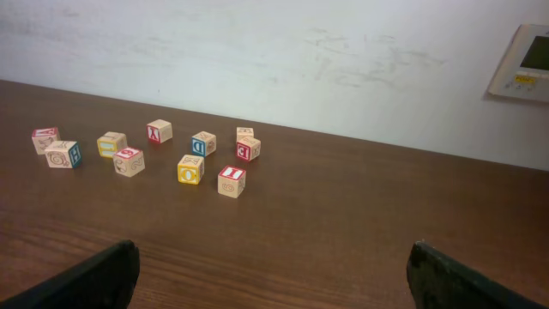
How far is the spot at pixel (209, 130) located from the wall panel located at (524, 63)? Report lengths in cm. 59.4
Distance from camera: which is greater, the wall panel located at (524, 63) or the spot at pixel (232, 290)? wall panel located at (524, 63)
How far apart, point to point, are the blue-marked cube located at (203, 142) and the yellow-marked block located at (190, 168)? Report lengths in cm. 7.9
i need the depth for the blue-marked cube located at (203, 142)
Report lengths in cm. 46.4
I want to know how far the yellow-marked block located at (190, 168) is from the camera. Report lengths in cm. 39.5
